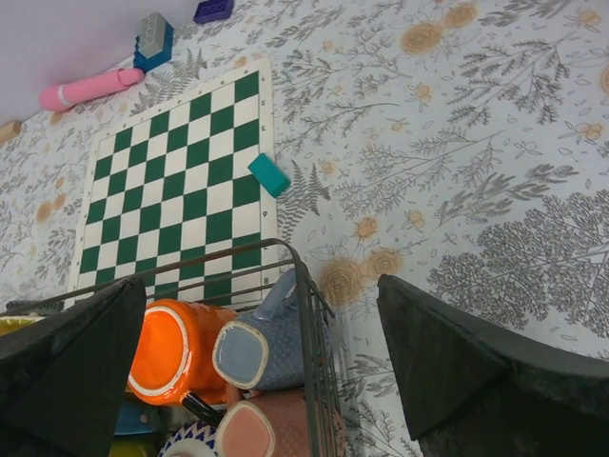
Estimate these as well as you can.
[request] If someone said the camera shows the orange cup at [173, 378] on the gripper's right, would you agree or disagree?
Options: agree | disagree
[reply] disagree
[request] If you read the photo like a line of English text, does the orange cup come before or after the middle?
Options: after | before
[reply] before
